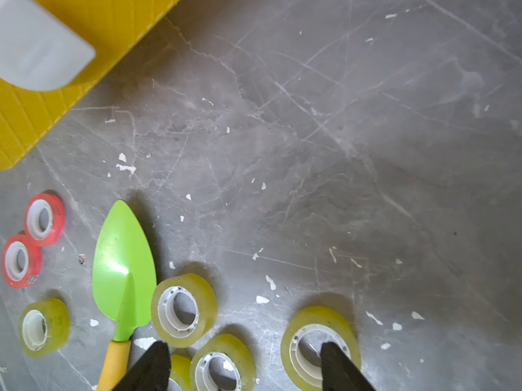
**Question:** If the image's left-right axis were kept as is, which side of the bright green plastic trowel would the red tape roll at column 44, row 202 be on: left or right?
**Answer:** left

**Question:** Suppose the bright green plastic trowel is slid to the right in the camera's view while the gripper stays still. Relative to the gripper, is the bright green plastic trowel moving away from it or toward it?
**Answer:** toward it

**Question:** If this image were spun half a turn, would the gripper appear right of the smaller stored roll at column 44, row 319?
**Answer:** no

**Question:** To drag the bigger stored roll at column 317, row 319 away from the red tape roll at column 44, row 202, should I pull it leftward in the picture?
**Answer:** no

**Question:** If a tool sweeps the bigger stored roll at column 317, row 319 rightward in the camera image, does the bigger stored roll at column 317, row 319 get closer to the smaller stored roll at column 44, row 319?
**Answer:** no

